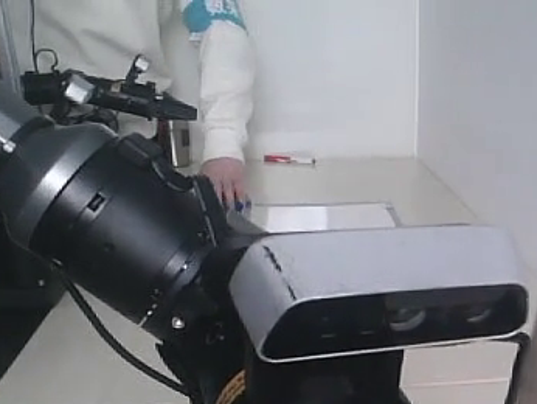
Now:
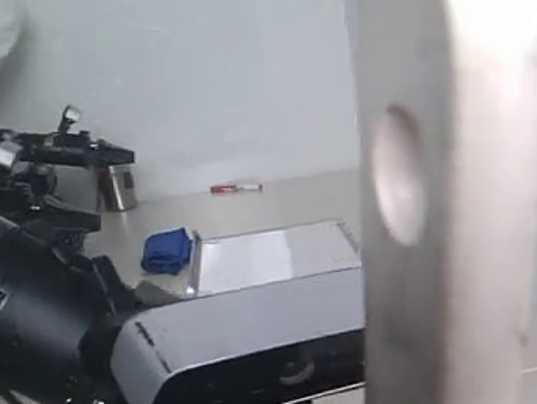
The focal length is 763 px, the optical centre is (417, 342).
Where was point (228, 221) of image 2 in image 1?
[279, 190]
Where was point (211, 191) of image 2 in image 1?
[265, 160]
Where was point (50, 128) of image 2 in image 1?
[118, 75]
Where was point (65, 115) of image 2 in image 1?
[135, 64]
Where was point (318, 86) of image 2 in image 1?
[385, 69]
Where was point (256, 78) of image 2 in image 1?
[325, 53]
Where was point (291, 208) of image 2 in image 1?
[341, 187]
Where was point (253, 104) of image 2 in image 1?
[318, 79]
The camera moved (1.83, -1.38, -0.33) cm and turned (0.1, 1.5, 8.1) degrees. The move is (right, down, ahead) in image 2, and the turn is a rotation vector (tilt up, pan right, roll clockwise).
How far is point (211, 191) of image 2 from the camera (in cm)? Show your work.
Match in image 1: (265, 160)
Lens distortion: small
Corrected for the turn = (265, 160) rotated by (-0.1, -1.5, -8.1) degrees = (220, 185)
Disparity in x = 220 − 211 = 9 px, too small to triangulate
Depth by eye ≈ 181.3 cm
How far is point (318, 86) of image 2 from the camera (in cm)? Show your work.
Match in image 1: (385, 69)
Lens distortion: small
Corrected for the turn = (385, 69) rotated by (-0.1, -1.5, -8.1) degrees = (327, 79)
Disparity in x = 327 − 318 = 9 px, too small to triangulate
Depth by eye ≈ 172.6 cm
